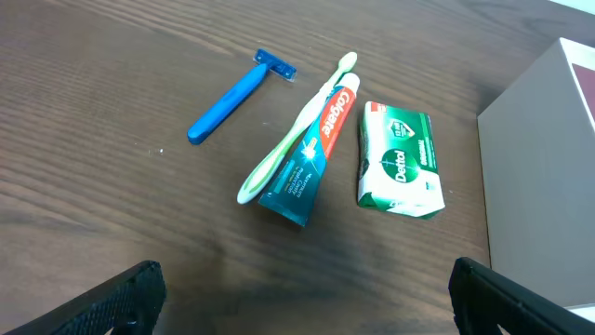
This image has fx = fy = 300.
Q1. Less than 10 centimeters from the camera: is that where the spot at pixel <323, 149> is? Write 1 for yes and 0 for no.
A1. 0

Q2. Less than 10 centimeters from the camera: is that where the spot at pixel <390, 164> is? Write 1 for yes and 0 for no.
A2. 0

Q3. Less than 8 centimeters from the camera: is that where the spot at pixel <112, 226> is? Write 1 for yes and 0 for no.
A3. 0

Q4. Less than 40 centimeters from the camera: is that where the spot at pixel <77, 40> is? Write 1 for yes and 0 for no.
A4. 1

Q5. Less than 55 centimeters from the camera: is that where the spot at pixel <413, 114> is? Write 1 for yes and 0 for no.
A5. 1

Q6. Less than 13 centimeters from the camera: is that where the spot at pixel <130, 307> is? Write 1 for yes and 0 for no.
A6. 1

